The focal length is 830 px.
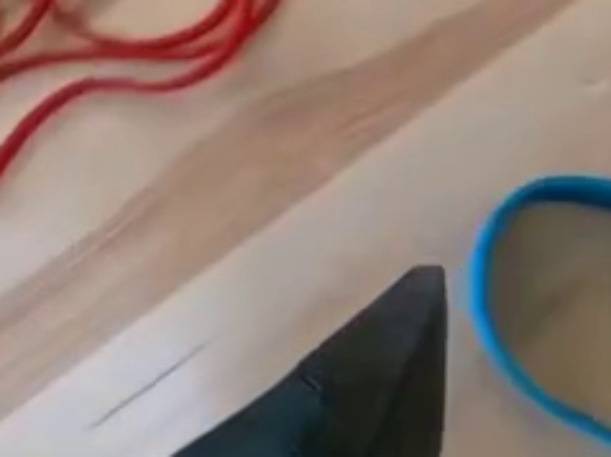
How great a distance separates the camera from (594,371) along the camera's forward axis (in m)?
0.149

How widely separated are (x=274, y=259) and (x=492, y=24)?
0.063 m

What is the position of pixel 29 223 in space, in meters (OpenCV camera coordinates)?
(-0.053, -0.001, 0.176)

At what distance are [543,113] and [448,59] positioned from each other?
0.86 inches

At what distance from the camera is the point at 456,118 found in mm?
160

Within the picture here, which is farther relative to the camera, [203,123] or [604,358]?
[203,123]

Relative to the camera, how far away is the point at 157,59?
17.3 centimetres

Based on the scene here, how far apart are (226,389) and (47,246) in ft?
0.149

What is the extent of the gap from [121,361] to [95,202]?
1.23 inches

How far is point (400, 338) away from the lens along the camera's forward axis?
8.2cm

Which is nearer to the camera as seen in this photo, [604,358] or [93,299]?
[604,358]

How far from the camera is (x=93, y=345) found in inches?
6.73

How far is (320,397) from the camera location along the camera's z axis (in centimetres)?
7.1

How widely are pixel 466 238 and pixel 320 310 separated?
0.031 m

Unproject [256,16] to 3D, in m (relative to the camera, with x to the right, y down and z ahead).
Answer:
(-0.009, -0.043, 0.170)

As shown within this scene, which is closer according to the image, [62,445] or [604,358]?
[604,358]

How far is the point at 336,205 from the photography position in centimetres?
16.4

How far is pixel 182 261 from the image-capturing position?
6.65 inches

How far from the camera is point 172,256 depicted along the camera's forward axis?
16.9cm

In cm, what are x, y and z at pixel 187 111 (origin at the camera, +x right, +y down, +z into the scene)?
(-2.3, -2.4, 17.2)

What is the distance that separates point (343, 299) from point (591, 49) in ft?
0.227
